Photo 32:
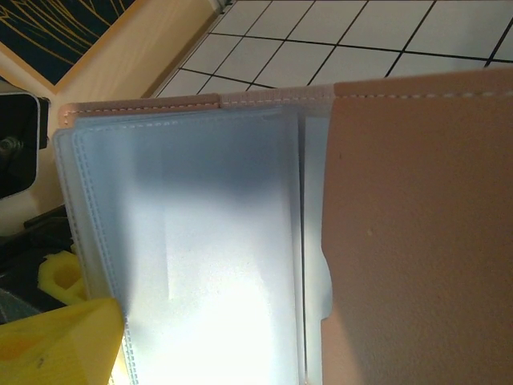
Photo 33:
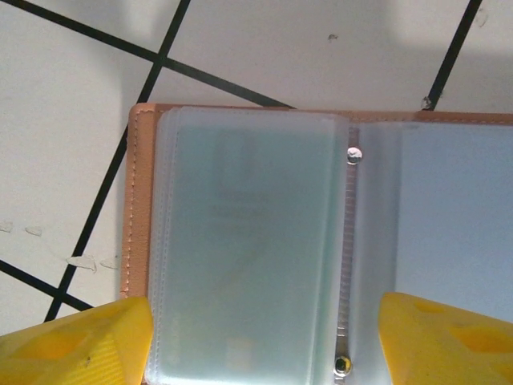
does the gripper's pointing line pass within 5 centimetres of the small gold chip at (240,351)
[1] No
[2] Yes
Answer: [2] Yes
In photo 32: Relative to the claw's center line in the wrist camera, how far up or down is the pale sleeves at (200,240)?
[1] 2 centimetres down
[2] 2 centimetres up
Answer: [2] 2 centimetres up
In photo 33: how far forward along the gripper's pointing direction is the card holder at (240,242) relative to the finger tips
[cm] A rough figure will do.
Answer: 2 centimetres
